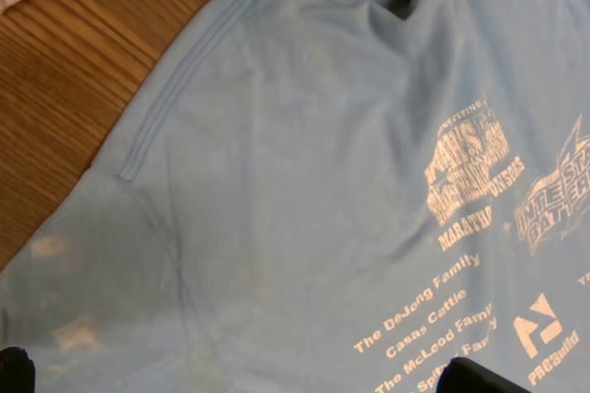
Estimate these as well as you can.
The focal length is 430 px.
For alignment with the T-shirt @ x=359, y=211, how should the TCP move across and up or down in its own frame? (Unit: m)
0.077 meters to the right, 0.042 meters down
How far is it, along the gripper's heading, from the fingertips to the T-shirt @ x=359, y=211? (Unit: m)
~0.176 meters
